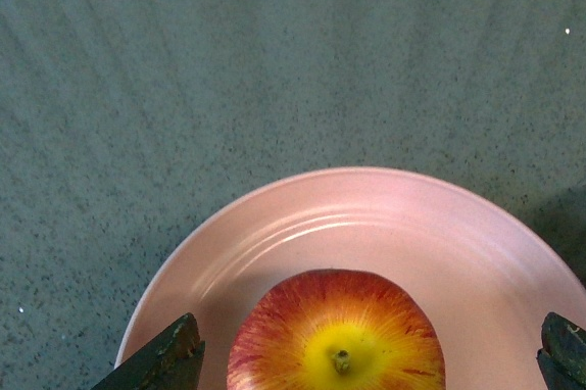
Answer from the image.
[INFO] the plate at (486, 281) left-right relation to gripper: right
[INFO] end effector approach offset of the plate at (486, 281) (cm): 8.3
[INFO] horizontal and vertical fingertip correction for the apple at (337, 362) (cm; use signs: + is right and up): -0.6, -2.3
